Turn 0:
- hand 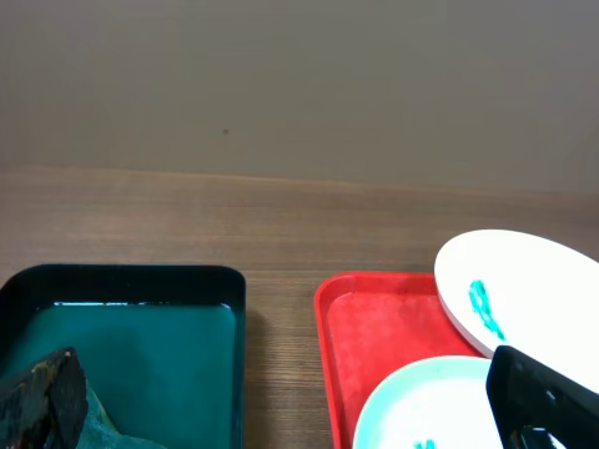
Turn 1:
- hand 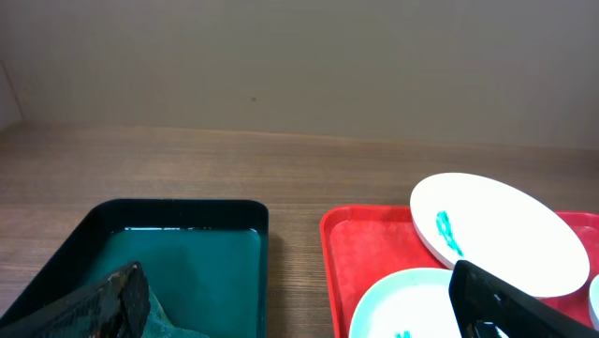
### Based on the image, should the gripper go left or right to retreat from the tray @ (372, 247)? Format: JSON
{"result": "left"}

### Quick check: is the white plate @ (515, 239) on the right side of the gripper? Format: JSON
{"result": true}

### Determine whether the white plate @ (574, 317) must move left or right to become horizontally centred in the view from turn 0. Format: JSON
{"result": "left"}

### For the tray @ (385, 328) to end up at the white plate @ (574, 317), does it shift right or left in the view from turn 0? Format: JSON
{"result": "right"}

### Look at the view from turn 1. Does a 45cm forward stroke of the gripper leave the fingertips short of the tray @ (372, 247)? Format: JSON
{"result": false}

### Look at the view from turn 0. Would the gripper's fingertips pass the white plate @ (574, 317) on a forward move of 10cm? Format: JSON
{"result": false}

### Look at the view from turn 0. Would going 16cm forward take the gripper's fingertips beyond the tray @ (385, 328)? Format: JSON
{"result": false}

